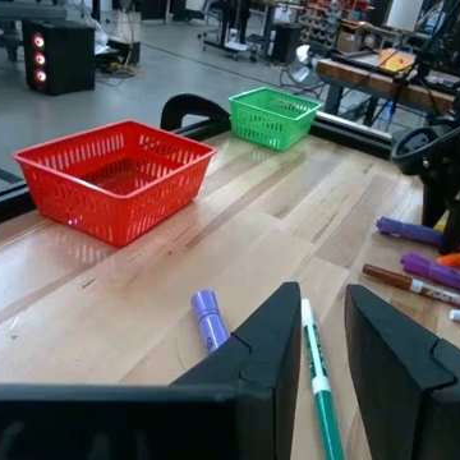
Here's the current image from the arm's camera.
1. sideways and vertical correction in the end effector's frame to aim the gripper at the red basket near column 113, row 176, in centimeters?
20.5 cm left and 3.8 cm down
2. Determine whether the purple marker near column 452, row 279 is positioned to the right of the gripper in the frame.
yes
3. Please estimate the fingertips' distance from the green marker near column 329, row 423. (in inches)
approx. 6.2 in
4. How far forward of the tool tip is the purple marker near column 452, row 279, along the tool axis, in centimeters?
approx. 27.9 cm
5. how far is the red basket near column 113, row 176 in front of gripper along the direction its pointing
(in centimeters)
approx. 34.2 cm
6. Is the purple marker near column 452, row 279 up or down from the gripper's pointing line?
down
